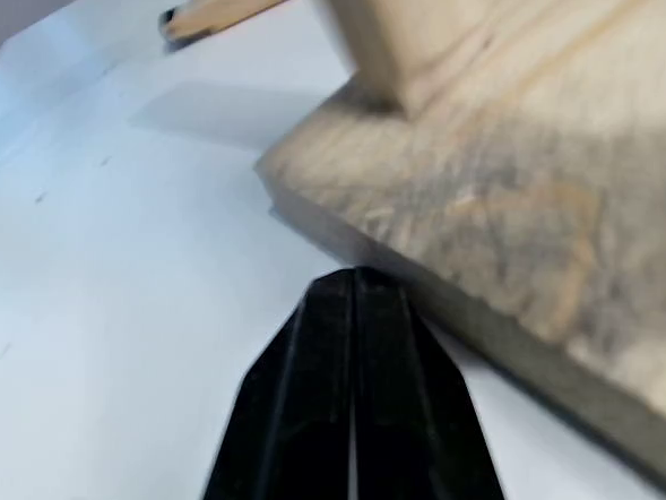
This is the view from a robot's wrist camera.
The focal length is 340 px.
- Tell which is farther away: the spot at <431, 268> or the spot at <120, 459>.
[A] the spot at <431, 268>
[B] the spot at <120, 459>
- [B] the spot at <120, 459>
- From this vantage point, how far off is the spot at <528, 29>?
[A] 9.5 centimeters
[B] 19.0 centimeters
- [A] 9.5 centimeters
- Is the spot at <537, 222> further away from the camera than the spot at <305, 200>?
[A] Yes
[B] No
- [B] No
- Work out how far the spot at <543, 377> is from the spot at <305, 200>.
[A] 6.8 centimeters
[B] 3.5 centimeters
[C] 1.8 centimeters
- [A] 6.8 centimeters
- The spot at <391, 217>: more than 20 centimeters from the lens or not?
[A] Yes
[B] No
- [B] No
